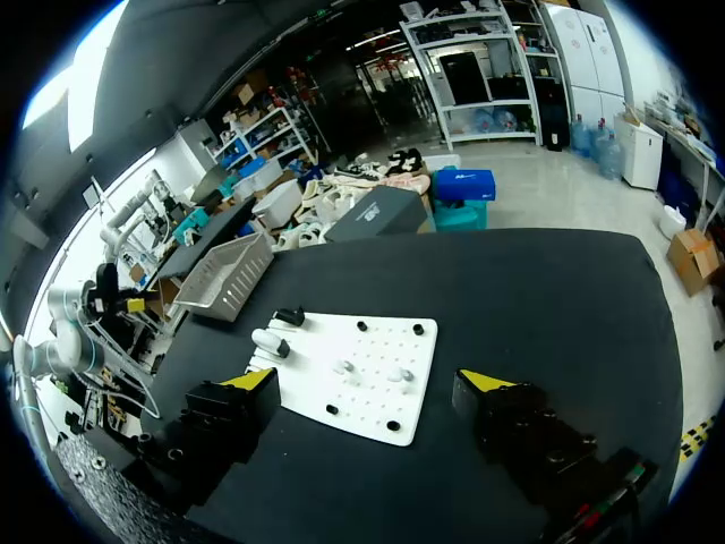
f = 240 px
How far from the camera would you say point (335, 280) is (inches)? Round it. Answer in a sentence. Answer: Point (335, 280) is at a depth of 17 inches.
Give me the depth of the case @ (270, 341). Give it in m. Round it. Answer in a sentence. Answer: The distance from the camera to the case @ (270, 341) is 0.33 metres.
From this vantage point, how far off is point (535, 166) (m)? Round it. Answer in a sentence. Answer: The camera sees point (535, 166) at a depth of 1.71 metres.
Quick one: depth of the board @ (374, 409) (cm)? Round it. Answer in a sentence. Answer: The board @ (374, 409) lies at roughly 25 centimetres from the camera.
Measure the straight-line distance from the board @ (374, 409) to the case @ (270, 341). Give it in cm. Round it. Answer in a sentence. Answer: The real-world distance between the board @ (374, 409) and the case @ (270, 341) is approximately 18 centimetres.
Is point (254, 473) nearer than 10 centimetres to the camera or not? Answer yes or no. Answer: No
